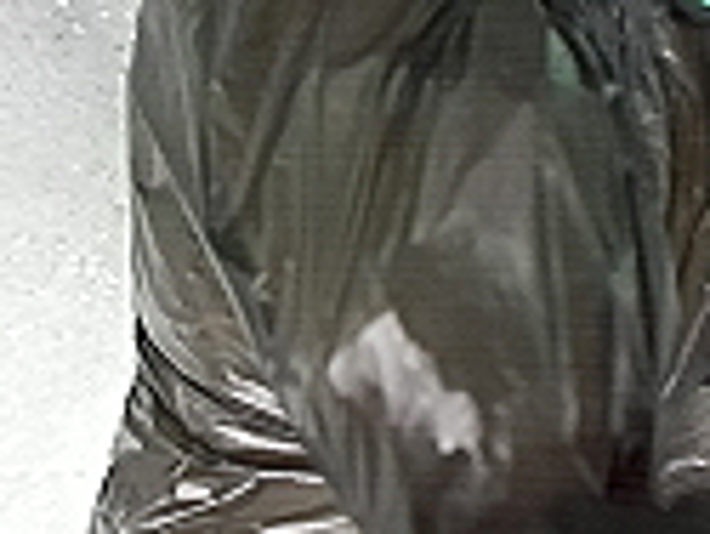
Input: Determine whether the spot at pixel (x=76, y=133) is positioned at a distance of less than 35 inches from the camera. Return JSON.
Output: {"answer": true}
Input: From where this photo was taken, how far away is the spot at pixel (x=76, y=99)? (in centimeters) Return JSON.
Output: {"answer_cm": 67.7}
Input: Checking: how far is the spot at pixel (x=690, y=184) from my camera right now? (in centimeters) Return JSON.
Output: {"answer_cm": 13.0}
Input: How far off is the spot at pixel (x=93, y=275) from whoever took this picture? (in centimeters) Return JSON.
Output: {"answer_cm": 67.4}
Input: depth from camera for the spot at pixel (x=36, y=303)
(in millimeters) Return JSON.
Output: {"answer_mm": 668}
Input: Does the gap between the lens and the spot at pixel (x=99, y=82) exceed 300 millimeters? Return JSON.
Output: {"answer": true}
